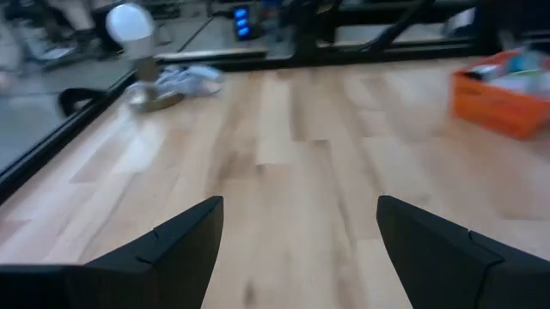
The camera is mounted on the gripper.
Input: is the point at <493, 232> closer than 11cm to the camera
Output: No.
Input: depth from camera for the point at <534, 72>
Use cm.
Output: 34.1
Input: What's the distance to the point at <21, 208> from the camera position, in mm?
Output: 289
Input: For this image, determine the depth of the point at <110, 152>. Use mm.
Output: 365
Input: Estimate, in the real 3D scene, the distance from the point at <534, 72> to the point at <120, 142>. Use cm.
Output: 54.2
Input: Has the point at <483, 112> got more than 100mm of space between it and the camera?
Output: Yes.
